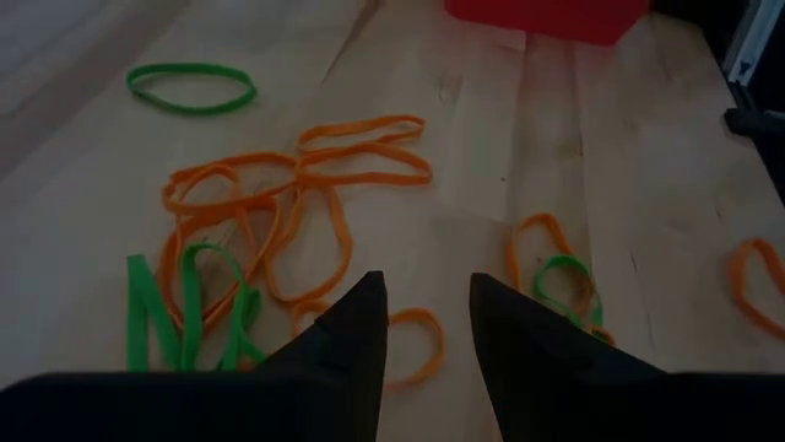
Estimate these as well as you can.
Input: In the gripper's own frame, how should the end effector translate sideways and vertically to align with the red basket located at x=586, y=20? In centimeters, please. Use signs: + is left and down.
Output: [-15.6, -10.6]
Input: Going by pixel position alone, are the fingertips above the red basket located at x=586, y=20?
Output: no
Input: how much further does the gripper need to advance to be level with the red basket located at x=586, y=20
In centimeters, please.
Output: 28.8
